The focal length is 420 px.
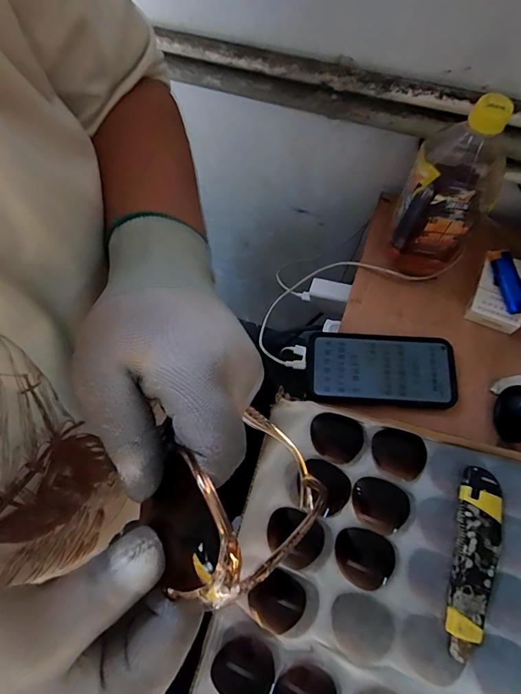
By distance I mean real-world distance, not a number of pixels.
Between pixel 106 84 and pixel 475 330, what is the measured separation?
0.457 m

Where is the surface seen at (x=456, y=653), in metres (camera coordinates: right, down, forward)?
(0.166, 0.261, 0.353)

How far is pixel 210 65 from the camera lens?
0.491 metres

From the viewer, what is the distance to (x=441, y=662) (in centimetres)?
35.6

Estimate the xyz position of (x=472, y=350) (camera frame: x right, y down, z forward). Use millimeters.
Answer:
(252, 4, 494)

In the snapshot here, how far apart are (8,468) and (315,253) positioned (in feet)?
2.073

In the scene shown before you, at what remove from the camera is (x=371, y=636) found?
36.7cm

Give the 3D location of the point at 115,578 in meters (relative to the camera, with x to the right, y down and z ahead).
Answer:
(-0.058, 0.093, 0.167)

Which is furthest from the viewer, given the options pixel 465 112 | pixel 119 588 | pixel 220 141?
pixel 220 141

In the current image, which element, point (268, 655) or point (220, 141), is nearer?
point (268, 655)

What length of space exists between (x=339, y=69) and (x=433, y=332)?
310mm

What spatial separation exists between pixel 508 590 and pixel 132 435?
0.391 m

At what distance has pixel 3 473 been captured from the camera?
0.225 meters

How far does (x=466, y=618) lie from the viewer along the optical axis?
357 millimetres

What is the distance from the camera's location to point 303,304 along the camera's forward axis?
62.5 centimetres

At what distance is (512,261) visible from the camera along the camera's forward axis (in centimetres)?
50.2

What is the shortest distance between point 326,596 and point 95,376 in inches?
12.67

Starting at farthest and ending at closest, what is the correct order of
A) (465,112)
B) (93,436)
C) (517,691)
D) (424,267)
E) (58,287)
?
(424,267)
(465,112)
(517,691)
(93,436)
(58,287)

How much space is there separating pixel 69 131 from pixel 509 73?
16.85 inches

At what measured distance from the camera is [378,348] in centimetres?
48.3

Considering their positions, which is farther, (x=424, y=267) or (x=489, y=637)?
(x=424, y=267)

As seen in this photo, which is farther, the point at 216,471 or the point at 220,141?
the point at 220,141

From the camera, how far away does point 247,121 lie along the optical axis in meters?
0.591
